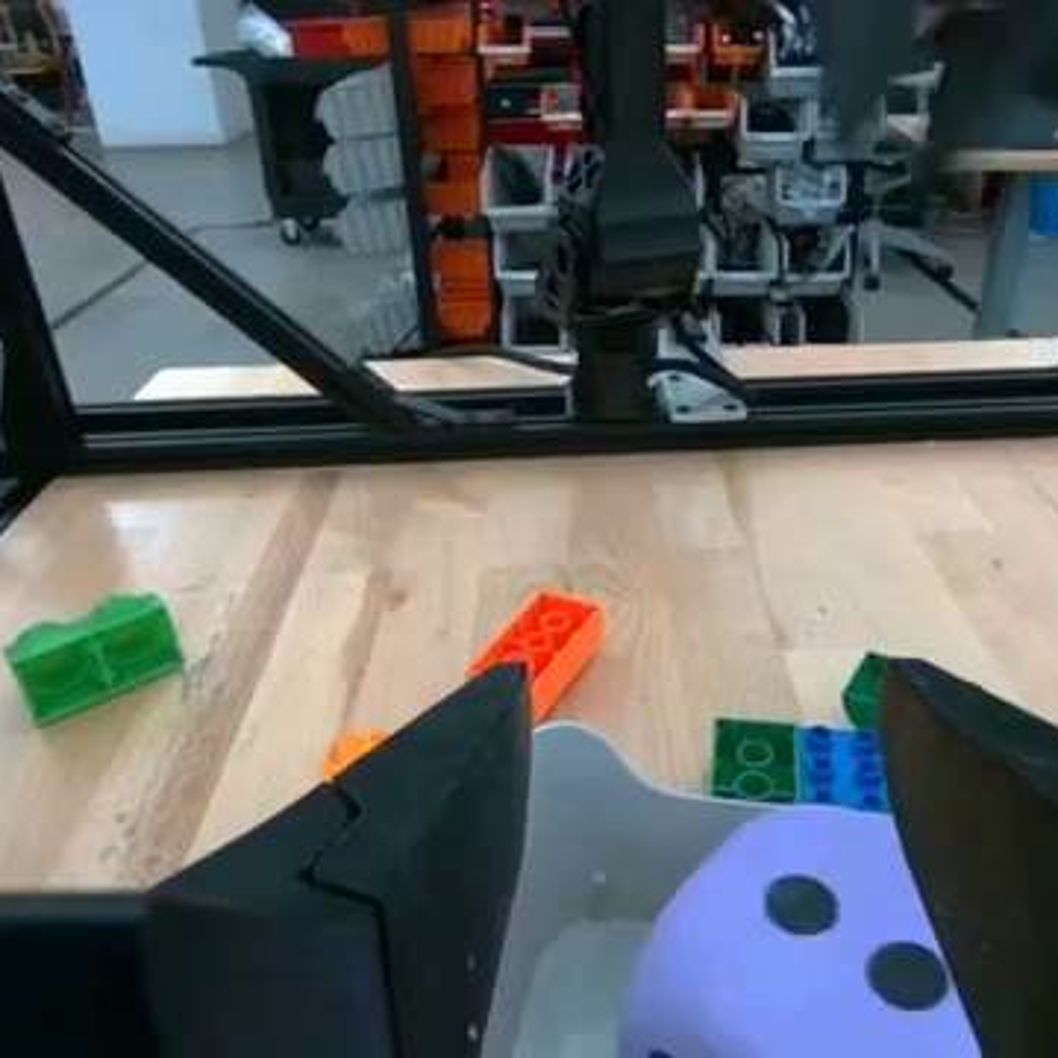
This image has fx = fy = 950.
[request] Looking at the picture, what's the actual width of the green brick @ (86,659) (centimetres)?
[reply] The green brick @ (86,659) measures 3.7 centimeters across.
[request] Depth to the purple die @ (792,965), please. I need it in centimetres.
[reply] The depth of the purple die @ (792,965) is 20.4 centimeters.
